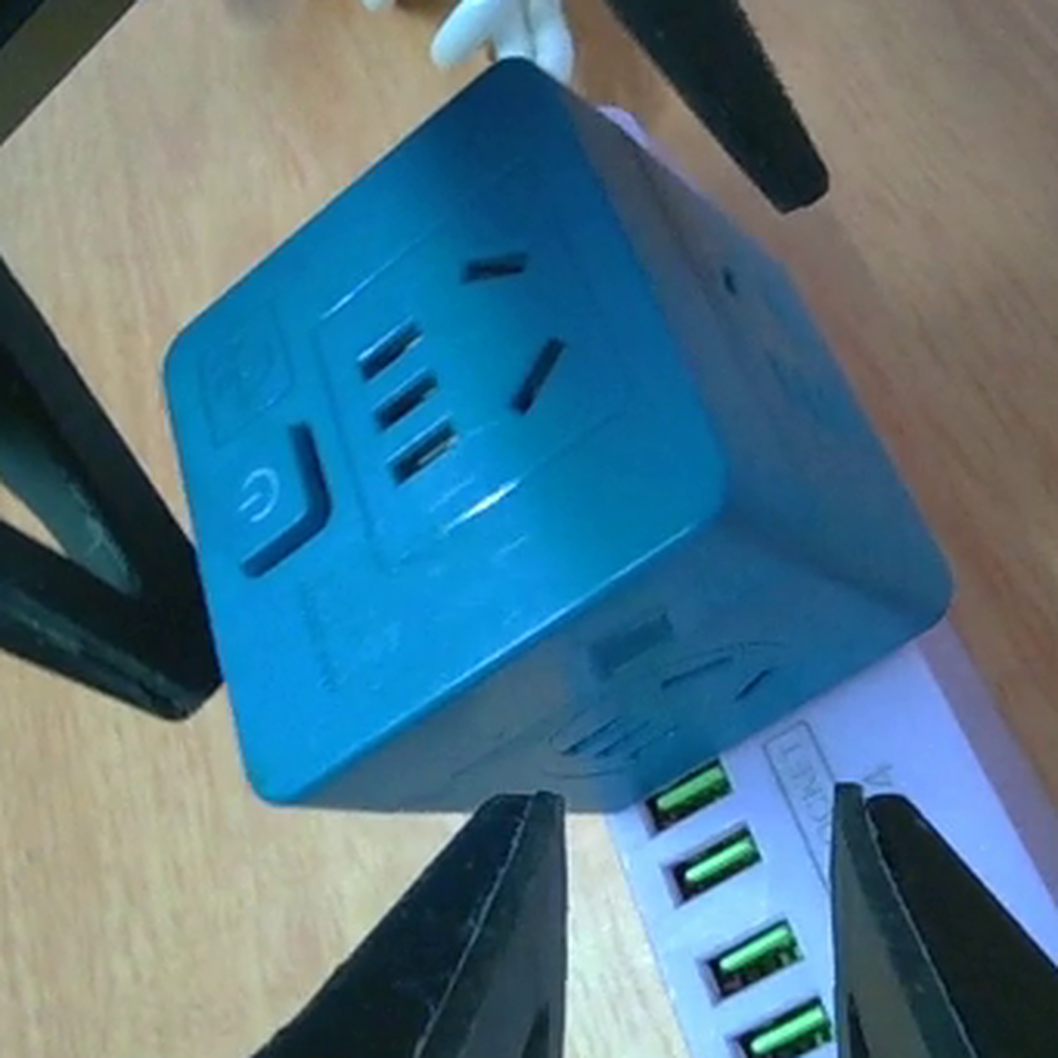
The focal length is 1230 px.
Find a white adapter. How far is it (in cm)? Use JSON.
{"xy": [721, 851], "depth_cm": 15.5}
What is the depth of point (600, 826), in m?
0.196
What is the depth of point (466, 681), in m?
0.107
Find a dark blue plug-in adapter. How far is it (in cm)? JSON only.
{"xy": [556, 513], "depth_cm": 10.7}
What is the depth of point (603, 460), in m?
0.106
